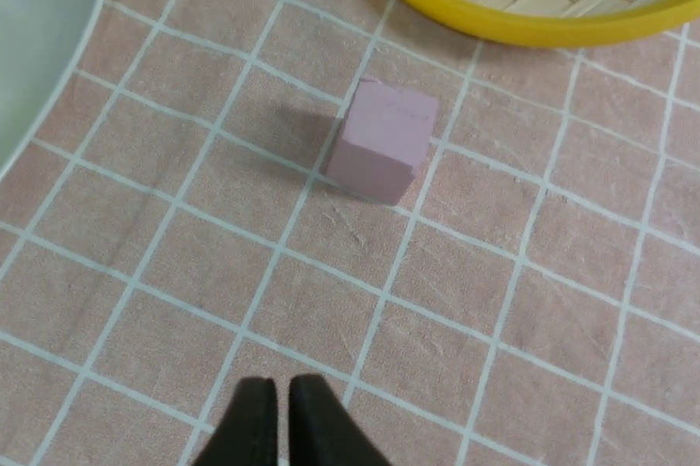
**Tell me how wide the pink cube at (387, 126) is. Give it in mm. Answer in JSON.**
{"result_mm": 35}

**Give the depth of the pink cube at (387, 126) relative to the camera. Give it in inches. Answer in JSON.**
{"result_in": 11.1}

